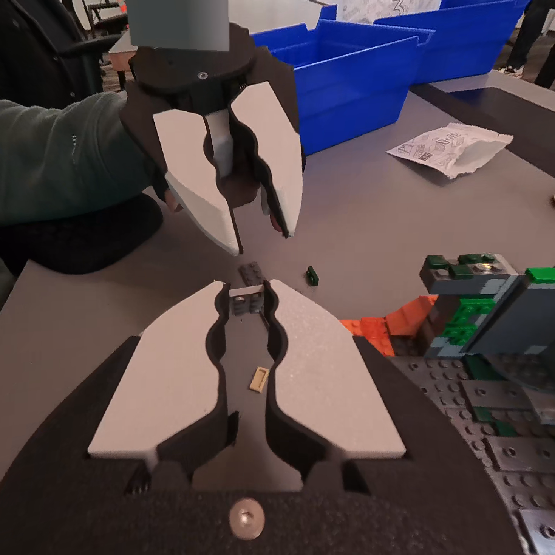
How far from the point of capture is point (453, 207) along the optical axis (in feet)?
1.097

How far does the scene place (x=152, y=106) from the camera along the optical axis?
17.4cm

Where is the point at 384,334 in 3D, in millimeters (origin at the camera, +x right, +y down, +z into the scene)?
(72, 41, 215)

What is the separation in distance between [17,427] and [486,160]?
49.8cm

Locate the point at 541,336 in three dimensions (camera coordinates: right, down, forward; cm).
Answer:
(14.7, 3.5, 18.5)

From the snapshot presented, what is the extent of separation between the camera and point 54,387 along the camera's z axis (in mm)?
183

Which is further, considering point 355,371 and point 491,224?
point 491,224

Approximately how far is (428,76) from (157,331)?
2.374 feet

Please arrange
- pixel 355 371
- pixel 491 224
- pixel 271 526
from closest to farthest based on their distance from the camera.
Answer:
1. pixel 271 526
2. pixel 355 371
3. pixel 491 224

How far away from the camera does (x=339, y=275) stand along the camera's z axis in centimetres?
26.3

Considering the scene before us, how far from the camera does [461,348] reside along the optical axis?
0.636ft

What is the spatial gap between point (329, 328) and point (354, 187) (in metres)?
0.300

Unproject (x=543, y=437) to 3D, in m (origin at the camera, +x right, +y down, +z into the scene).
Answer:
(0.138, 0.086, 0.168)

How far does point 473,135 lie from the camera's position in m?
0.392

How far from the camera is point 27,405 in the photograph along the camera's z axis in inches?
6.82

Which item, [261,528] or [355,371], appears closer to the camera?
[261,528]

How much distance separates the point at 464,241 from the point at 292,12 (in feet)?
3.361

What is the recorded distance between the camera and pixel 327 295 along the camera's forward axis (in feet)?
0.809

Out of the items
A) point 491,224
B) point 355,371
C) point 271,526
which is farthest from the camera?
point 491,224

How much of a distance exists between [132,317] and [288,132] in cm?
17.1

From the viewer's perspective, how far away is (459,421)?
17.4 cm
